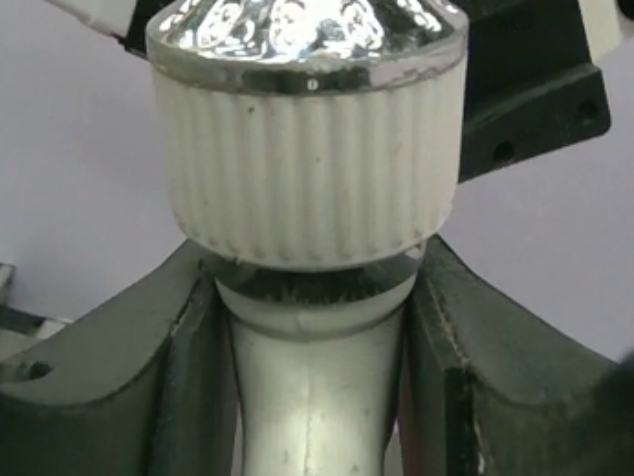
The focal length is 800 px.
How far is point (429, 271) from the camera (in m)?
0.107
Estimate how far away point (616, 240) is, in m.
0.791
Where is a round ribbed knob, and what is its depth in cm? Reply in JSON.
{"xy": [305, 50], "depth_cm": 9.2}
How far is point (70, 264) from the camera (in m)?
0.808
